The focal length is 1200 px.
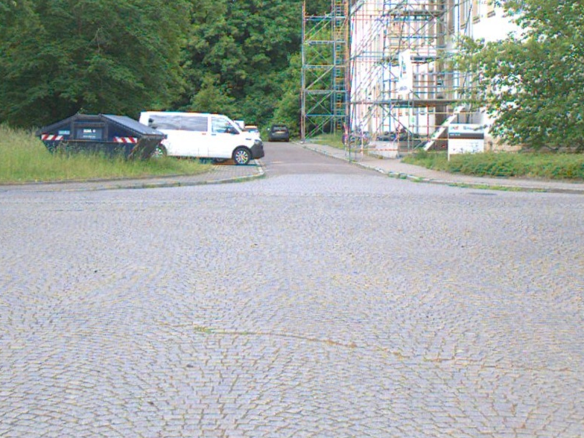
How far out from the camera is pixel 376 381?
24.0 ft

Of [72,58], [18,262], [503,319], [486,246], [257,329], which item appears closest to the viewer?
[257,329]

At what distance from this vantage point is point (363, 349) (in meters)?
8.34

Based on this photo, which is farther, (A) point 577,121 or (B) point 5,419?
(A) point 577,121

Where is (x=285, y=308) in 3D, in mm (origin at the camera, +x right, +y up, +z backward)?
(-51, -703, -9996)

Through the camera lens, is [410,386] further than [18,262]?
No

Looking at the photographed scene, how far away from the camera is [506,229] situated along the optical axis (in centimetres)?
1785

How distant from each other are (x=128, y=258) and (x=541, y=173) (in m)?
22.3

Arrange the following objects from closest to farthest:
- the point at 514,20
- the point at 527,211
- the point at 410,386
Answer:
1. the point at 410,386
2. the point at 527,211
3. the point at 514,20

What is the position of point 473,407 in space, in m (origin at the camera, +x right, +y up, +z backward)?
(1.00, -0.98, -6.73)

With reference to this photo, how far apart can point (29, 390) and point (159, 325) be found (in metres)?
2.30

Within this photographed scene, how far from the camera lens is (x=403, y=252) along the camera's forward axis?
14.7 meters

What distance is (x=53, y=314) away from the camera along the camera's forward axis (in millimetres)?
9617

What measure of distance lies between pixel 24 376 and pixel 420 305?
4083 millimetres

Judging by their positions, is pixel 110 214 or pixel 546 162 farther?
pixel 546 162

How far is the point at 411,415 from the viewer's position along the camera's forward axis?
648cm

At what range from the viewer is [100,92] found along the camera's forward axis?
64032 mm

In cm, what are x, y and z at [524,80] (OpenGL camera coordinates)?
(703, 399, -3637)

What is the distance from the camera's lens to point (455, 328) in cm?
921

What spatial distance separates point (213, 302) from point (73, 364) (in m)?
2.74

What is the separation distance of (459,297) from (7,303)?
3.96 meters

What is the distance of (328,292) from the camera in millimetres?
11092

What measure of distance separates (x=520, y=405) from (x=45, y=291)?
550 centimetres
